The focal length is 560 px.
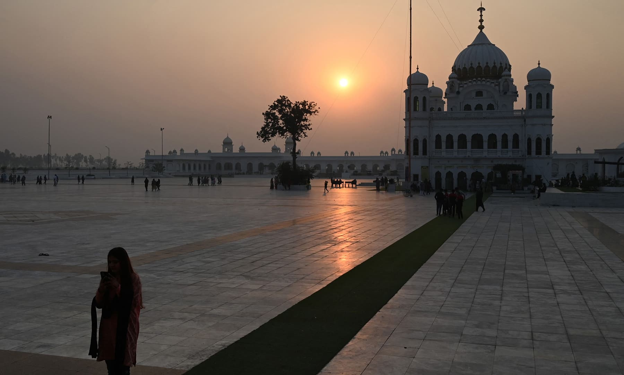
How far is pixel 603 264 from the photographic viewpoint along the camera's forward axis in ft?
41.7

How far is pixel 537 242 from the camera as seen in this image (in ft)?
54.1

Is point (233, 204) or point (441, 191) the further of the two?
point (233, 204)

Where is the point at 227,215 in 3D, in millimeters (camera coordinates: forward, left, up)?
(24719, 3748, -1224)

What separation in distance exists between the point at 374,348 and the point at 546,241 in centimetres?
1164

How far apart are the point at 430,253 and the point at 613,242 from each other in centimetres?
610

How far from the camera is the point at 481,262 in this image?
1295 cm

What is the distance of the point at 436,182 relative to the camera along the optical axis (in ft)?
181

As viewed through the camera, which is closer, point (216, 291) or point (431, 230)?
point (216, 291)

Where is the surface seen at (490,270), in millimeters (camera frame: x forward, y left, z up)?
(11938, -3825, -1781)

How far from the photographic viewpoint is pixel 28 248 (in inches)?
571

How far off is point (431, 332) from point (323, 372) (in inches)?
78.6

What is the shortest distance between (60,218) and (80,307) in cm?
1538

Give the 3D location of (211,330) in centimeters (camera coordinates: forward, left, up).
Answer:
(757, 136, -194)

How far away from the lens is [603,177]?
135ft

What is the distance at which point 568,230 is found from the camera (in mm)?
19562

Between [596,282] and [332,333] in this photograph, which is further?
[596,282]

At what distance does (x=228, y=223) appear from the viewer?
21250 millimetres

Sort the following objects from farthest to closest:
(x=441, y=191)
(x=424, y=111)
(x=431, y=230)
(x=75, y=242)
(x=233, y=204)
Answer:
(x=424, y=111) > (x=233, y=204) > (x=441, y=191) > (x=431, y=230) > (x=75, y=242)

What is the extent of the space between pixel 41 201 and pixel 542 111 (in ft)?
142

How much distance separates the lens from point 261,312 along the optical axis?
8508 mm

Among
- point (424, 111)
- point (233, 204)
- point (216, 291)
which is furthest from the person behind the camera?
point (424, 111)

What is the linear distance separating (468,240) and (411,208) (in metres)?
12.7
